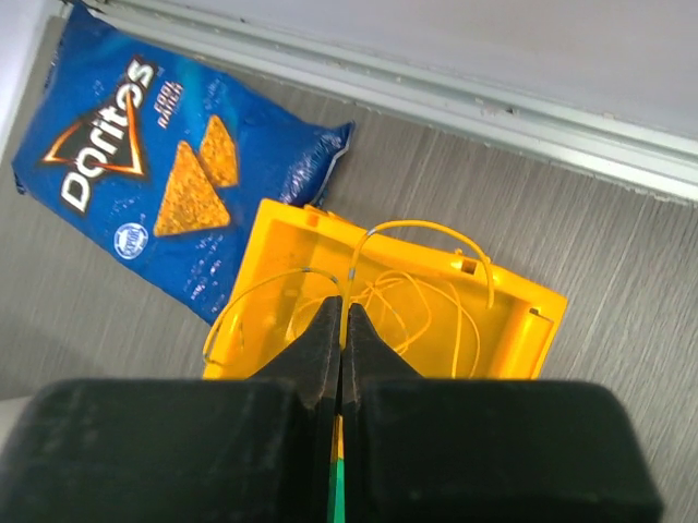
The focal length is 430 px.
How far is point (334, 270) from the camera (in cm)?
31.1
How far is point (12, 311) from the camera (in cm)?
41.2
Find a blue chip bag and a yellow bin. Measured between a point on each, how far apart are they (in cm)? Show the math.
Blue chip bag: pixel (148, 147), depth ≈ 34.1 cm
Yellow bin: pixel (422, 294), depth ≈ 28.9 cm
Gap across the image ≈ 24.0 cm
Depth gap = 34.1 − 28.9 = 5.2 cm
Straight-line distance = √(gap across the image² + depth gap²) = √(24.0² + 5.2²) = 24.6 cm
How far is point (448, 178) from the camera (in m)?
0.293
